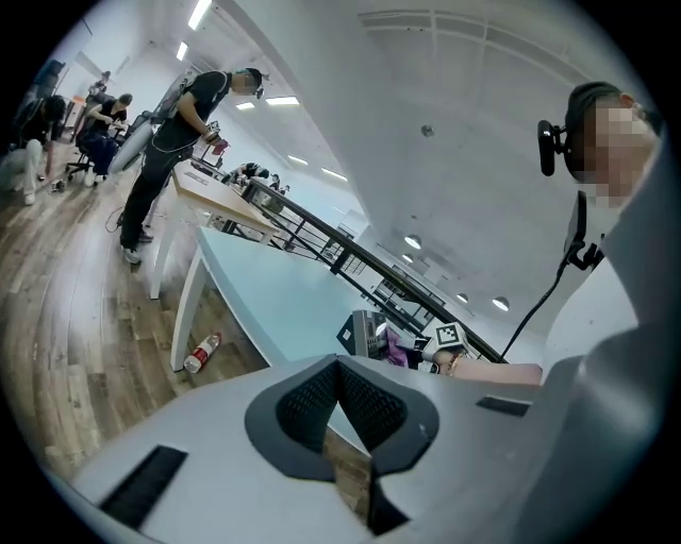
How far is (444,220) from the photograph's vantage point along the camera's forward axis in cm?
365.9

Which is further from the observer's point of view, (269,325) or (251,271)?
(251,271)

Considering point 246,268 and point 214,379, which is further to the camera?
point 214,379

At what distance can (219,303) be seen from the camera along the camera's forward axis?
45.76 inches

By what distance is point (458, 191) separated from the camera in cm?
266.3

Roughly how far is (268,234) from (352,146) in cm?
228.7

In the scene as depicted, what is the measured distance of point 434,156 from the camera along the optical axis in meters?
2.321

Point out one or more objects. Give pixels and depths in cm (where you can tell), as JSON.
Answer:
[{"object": "bottle", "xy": [201, 352], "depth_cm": 65.8}, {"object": "person", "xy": [170, 139]}]

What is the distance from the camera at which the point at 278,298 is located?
15.32 inches

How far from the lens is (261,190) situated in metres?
1.608

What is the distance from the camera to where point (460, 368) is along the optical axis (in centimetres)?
27.6

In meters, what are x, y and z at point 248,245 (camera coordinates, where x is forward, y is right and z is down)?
(0.529, -0.327, -0.092)

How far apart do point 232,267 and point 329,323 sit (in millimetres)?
299

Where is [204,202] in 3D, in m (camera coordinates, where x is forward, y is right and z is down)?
(0.692, -0.742, -0.382)

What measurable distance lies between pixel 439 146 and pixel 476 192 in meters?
1.157

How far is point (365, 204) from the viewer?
164.44 inches

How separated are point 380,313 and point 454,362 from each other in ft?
0.769
